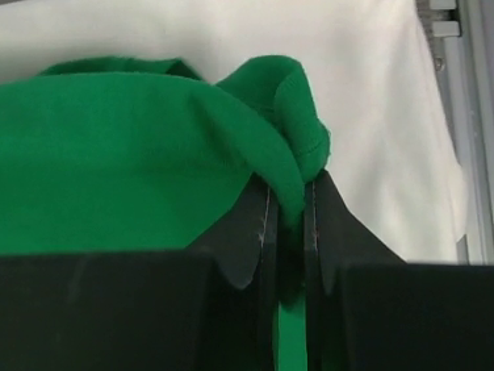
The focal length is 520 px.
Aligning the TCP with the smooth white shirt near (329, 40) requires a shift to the right.
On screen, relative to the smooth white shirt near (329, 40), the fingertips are lower.
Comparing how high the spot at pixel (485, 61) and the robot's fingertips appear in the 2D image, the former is higher.
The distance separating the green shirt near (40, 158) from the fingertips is 8.2 cm.
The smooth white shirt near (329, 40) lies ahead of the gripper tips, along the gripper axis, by 13.3 cm.
